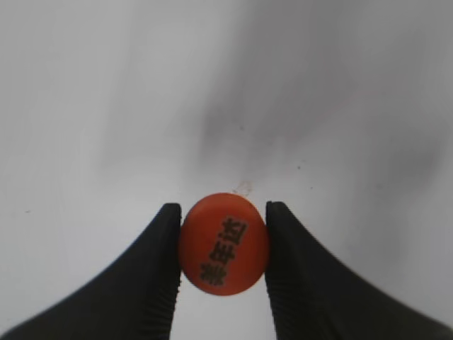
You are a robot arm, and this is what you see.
(1) How wide do my fingers need to spread to hold the cap?
Solution: around 2.6 centimeters
(2) So how far away from us is the cap in this picture?
Solution: around 9.9 centimeters
